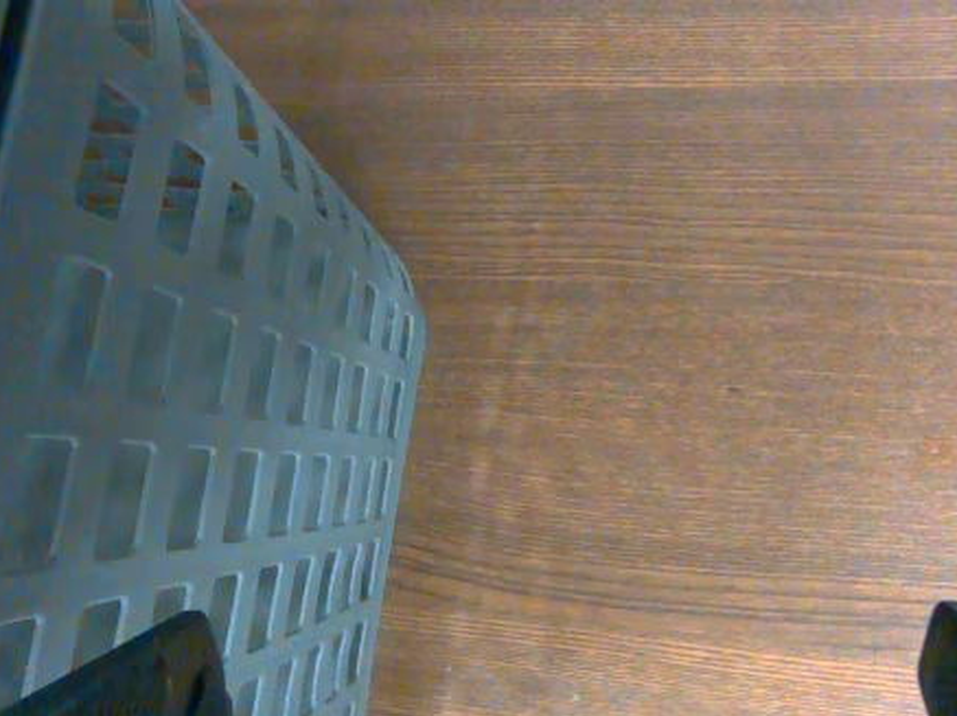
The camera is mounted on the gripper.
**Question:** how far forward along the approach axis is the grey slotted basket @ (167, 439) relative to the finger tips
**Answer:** Approx. 8.1cm.

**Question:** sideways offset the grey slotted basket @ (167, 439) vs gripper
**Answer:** Looks like 10.1cm to the left.

